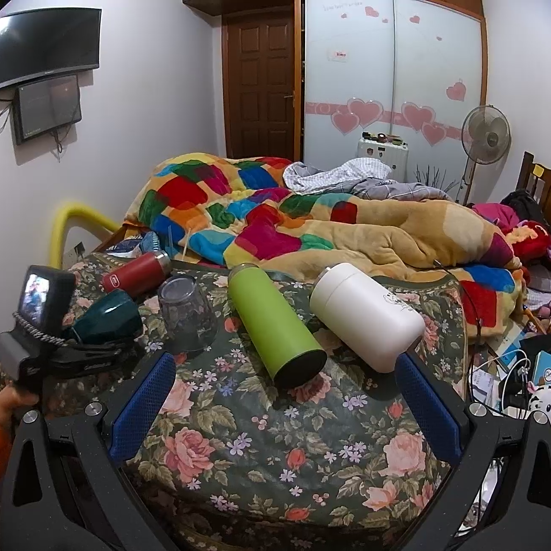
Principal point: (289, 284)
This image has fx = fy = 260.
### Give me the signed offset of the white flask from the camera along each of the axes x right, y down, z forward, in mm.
(94, 43, 263)

